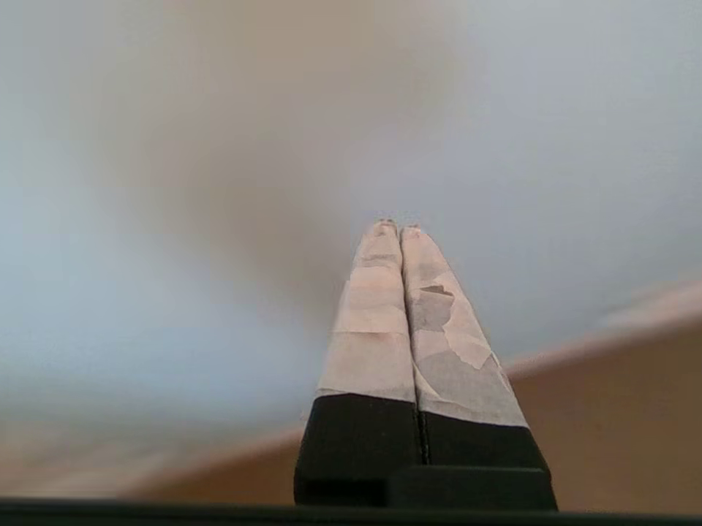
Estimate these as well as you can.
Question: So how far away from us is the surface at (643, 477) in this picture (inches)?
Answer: 31.6 in

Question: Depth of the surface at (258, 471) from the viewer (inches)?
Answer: 36.7 in

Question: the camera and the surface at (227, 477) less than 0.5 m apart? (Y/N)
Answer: N

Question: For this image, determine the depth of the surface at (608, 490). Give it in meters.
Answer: 0.802 m

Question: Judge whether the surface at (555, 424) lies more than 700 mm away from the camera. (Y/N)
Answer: Y

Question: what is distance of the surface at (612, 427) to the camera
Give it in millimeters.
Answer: 846 mm

